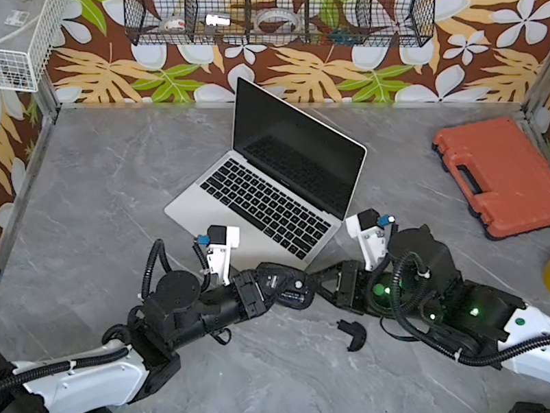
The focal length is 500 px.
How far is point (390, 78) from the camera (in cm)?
120.3
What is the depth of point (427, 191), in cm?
107.0
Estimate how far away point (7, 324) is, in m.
0.897
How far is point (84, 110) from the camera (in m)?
1.239
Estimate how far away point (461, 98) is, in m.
1.249
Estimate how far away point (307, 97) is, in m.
1.254
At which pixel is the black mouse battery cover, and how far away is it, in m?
(356, 330), 0.882 m
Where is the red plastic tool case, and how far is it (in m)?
(505, 186), 1.015 m
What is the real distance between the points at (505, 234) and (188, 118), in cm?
73.7
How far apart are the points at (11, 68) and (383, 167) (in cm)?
75.5
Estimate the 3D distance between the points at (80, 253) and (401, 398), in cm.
64.4
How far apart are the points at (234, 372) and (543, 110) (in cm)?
95.2
